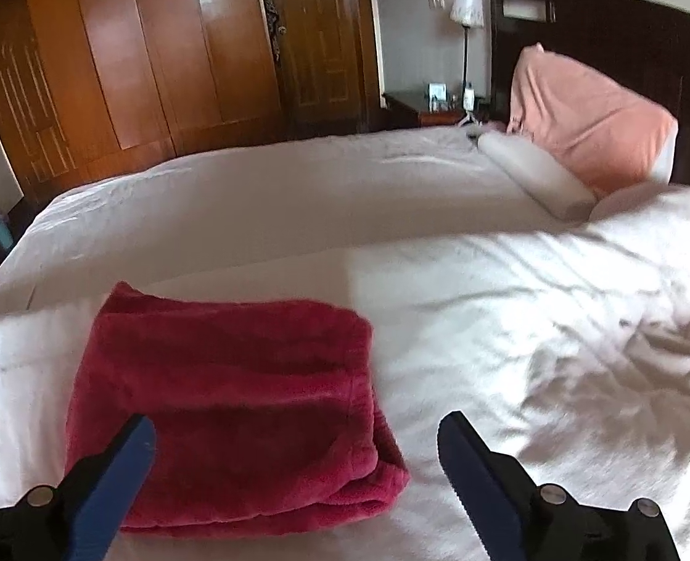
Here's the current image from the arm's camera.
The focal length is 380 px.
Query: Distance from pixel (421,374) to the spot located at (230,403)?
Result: 25.0 cm
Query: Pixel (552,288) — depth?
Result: 58.8 cm
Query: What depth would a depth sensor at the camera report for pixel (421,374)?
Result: 46.9 cm
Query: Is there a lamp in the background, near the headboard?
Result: Yes, there is a lamp.
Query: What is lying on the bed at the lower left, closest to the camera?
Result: It is a folded piece of soft, dark red fabric.
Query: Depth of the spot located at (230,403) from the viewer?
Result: 31.8 cm
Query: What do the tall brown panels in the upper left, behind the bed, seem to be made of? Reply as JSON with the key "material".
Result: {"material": "wood"}
